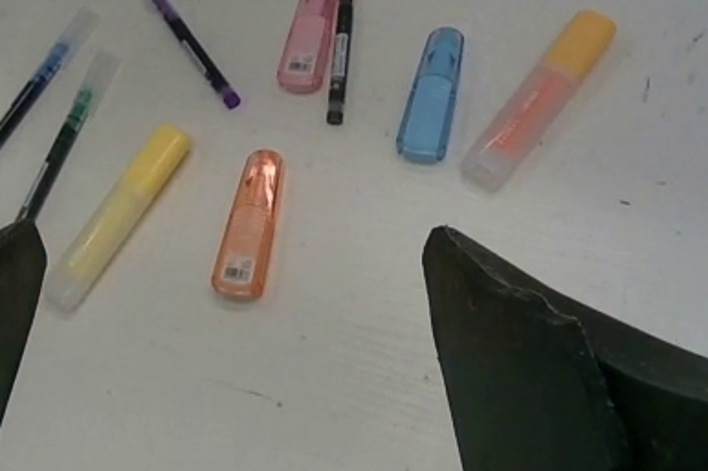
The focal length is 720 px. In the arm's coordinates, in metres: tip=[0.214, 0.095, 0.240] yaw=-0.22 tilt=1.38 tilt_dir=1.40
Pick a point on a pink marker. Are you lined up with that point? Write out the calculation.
Pink marker: pixel (309, 41)
Spot straight below the gripper: (350, 414)
Offset right in the image: about -0.013 m
Offset up in the image: about 0.211 m
Image right, in the arm's axes = (cos(yaw), sin(yaw)) = (cos(-0.22), sin(-0.22)) = (0.976, -0.218)
Image up, in the arm's axes = (-sin(yaw), cos(yaw)) = (0.218, 0.976)
Move = offset right * image right + offset up * image up = -0.013 * (0.976, -0.218) + 0.211 * (0.218, 0.976) = (0.033, 0.209) m
Target = tip + move = (0.214, 0.095) + (0.033, 0.209) = (0.247, 0.304) m
Distance to move = sqrt(0.033^2 + 0.209^2) = 0.212 m
Lined up (within 0.02 m)? 0.212 >= 0.02, so no
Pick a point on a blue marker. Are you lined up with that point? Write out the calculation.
Blue marker: pixel (422, 136)
Spot straight below the gripper: (350, 414)
Offset right in the image: about 0.046 m
Offset up in the image: about 0.141 m
Image right, in the arm's axes = (cos(yaw), sin(yaw)) = (cos(-0.22), sin(-0.22)) = (0.976, -0.218)
Image up, in the arm's axes = (-sin(yaw), cos(yaw)) = (0.218, 0.976)
Move = offset right * image right + offset up * image up = 0.046 * (0.976, -0.218) + 0.141 * (0.218, 0.976) = (0.076, 0.128) m
Target = tip + move = (0.214, 0.095) + (0.076, 0.128) = (0.290, 0.223) m
Distance to move = sqrt(0.076^2 + 0.128^2) = 0.149 m
Lined up (within 0.02 m)? 0.149 >= 0.02, so no
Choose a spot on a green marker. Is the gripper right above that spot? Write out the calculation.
Green marker: pixel (105, 63)
Spot straight below the gripper: (350, 414)
Offset right in the image: about -0.149 m
Offset up in the image: about 0.222 m
Image right, in the arm's axes = (cos(yaw), sin(yaw)) = (cos(-0.22), sin(-0.22)) = (0.976, -0.218)
Image up, in the arm's axes = (-sin(yaw), cos(yaw)) = (0.218, 0.976)
Move = offset right * image right + offset up * image up = -0.149 * (0.976, -0.218) + 0.222 * (0.218, 0.976) = (-0.097, 0.249) m
Target = tip + move = (0.214, 0.095) + (-0.097, 0.249) = (0.117, 0.344) m
Distance to move = sqrt((-0.097)^2 + 0.249^2) = 0.267 m
Lined up (within 0.02 m)? 0.267 >= 0.02, so no
